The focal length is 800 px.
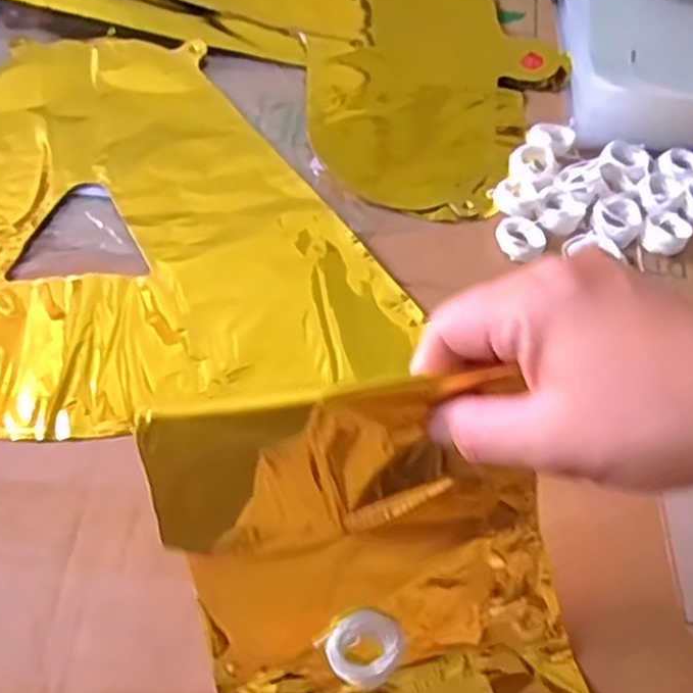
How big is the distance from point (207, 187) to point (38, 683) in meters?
0.280

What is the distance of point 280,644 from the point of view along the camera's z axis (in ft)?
1.004

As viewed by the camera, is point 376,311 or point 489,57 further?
point 489,57

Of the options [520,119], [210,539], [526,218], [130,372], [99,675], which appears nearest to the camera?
[210,539]

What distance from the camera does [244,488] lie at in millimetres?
280

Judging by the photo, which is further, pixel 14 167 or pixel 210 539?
pixel 14 167

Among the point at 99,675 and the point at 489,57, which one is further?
the point at 489,57

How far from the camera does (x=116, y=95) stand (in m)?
0.530

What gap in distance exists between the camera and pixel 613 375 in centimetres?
22.3

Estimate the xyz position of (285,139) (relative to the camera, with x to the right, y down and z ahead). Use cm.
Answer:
(-3.6, -12.2, 50.9)

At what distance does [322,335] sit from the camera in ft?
1.369

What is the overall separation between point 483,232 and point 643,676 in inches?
10.05

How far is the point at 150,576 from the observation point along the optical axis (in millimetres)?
351

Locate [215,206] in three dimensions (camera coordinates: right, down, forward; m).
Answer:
(-0.072, -0.076, 0.468)

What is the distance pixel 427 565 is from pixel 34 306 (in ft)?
0.825

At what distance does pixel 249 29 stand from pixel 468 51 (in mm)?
145

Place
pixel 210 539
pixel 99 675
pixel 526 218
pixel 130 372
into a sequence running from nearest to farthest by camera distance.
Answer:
pixel 210 539
pixel 99 675
pixel 130 372
pixel 526 218

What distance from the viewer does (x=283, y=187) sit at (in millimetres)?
476

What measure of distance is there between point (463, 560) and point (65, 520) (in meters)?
0.184

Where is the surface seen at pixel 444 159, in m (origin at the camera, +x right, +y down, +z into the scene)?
(0.059, -0.108, 0.492)

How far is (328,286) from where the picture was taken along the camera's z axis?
43.6 cm

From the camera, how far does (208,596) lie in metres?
0.296

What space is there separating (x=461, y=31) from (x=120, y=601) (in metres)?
0.428
